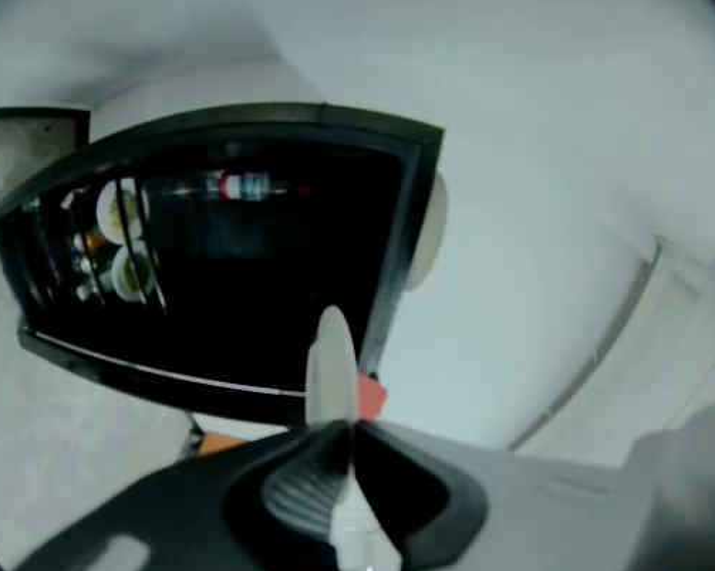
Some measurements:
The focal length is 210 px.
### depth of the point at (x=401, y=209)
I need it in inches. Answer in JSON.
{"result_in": 8.1}

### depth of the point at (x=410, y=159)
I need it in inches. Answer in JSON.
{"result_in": 7.3}

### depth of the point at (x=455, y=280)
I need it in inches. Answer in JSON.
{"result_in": 27.0}

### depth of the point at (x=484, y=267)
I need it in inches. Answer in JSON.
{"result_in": 26.5}

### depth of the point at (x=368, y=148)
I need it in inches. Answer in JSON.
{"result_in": 7.1}

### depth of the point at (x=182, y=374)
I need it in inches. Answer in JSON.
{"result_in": 10.4}

